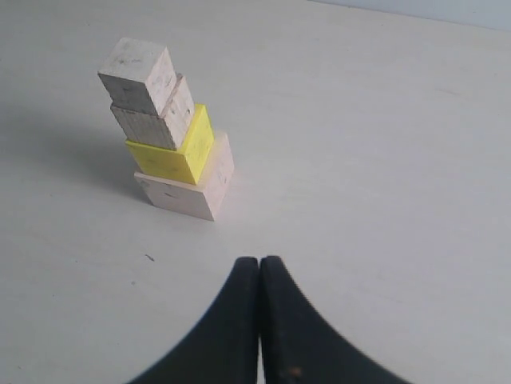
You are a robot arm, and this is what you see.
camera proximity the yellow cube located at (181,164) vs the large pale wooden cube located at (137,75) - the large pale wooden cube
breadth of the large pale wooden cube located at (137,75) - 5.6 cm
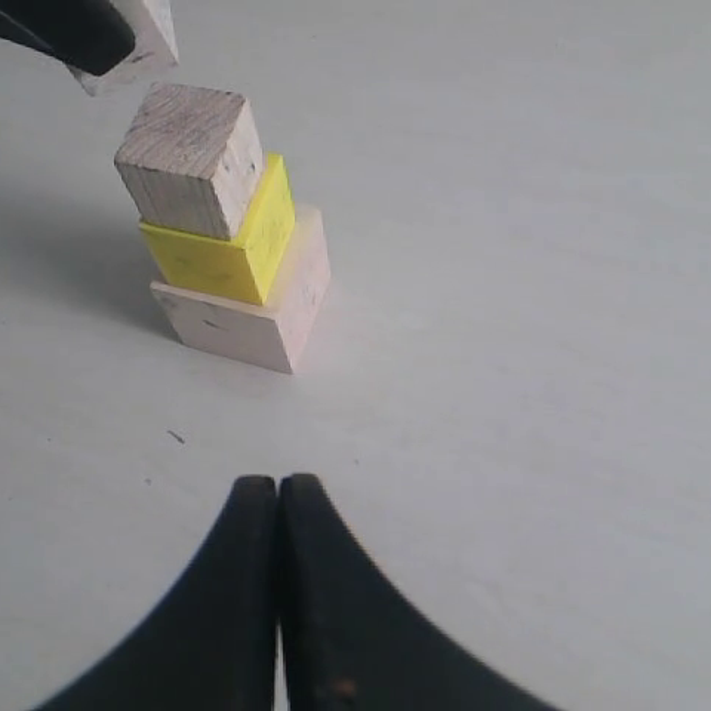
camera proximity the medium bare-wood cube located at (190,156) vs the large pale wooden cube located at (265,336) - the medium bare-wood cube
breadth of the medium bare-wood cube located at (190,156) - 7.0 cm
